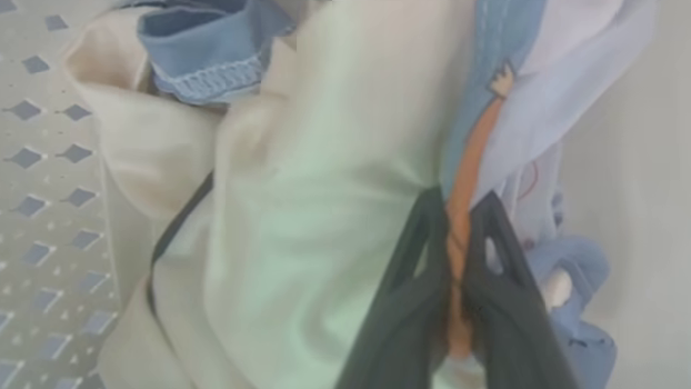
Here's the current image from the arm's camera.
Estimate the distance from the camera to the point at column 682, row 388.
roughly 19.1 centimetres
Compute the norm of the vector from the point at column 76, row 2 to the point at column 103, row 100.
roughly 2.6 centimetres
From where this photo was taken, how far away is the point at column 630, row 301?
roughly 19.3 centimetres
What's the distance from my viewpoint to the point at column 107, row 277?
roughly 16.9 centimetres
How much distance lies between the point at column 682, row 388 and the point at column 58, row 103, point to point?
roughly 22.4 centimetres
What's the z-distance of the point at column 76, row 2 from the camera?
roughly 14.3 centimetres
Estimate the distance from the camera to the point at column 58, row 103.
roughly 15.2 centimetres
